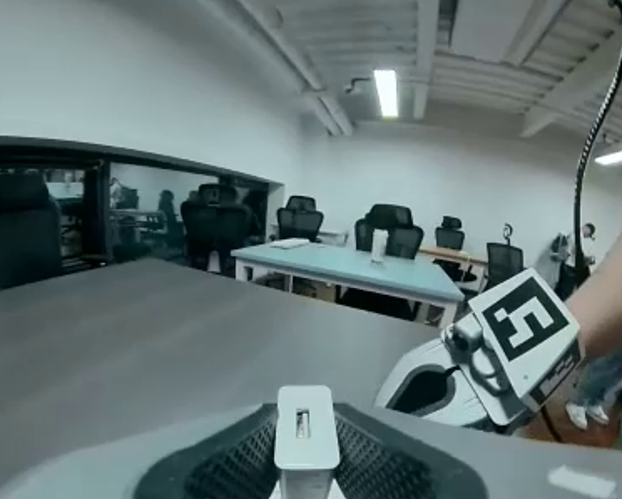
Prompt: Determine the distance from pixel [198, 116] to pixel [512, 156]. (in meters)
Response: About 4.089 meters

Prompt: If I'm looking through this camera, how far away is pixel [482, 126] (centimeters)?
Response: About 325.5 centimeters

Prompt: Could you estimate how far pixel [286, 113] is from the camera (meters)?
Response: About 3.343 meters

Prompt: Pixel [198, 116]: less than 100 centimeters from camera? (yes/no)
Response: No

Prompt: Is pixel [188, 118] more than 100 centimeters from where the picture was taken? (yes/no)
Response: Yes

